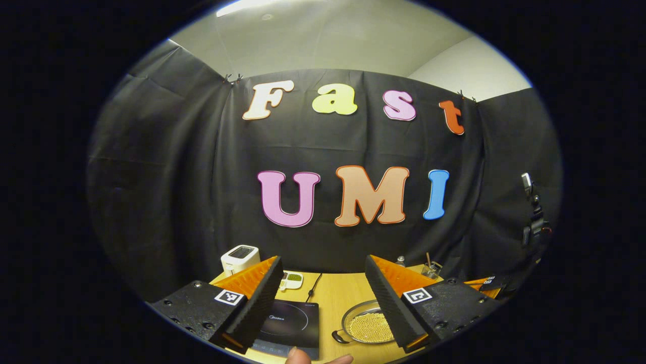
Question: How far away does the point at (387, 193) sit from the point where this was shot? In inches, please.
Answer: Around 27.0 inches.

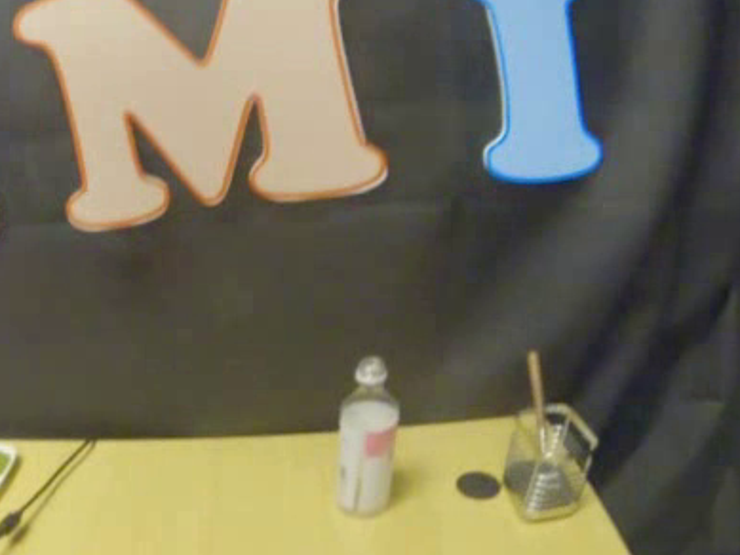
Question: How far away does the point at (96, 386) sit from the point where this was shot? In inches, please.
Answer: Around 28.8 inches.

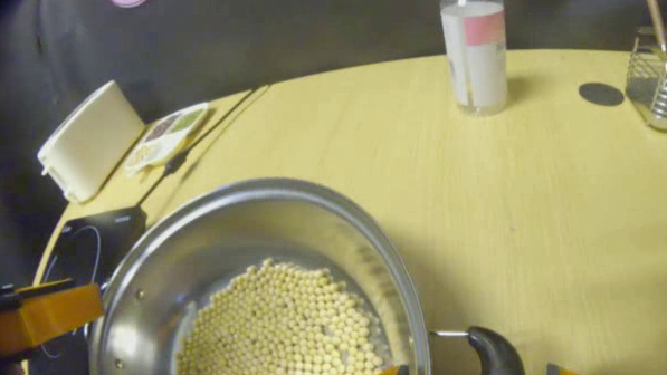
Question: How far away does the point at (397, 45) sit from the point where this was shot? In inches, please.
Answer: Around 20.1 inches.

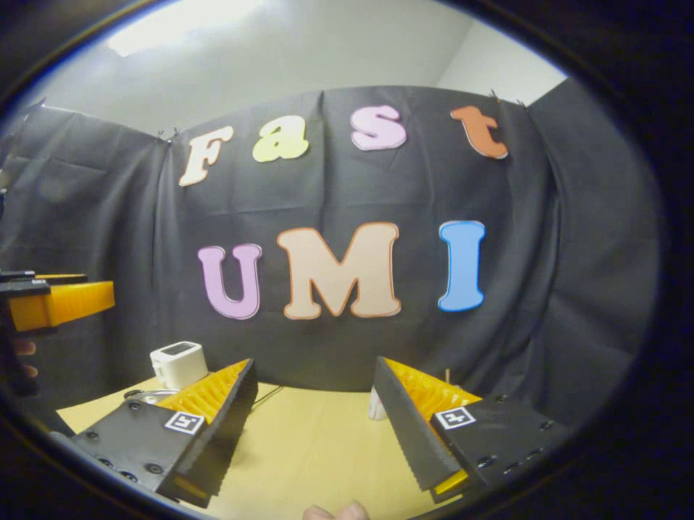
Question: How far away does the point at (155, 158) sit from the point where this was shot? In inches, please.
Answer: Around 32.3 inches.

